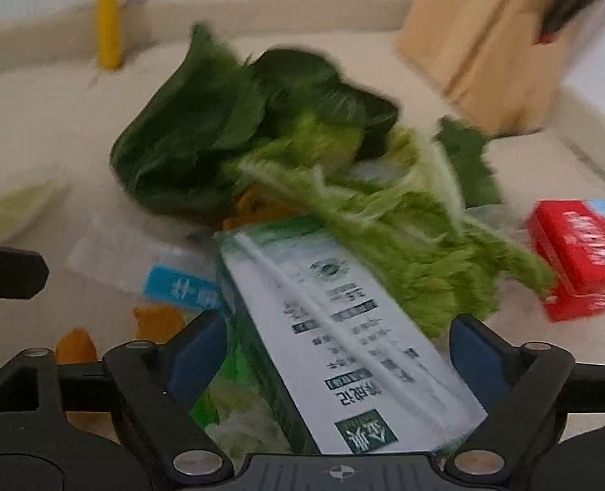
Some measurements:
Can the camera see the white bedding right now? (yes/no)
no
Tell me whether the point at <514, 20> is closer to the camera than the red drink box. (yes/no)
no
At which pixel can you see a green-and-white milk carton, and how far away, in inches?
<342, 341>, 6.3 inches
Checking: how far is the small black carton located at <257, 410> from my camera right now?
There isn't a small black carton in this view.
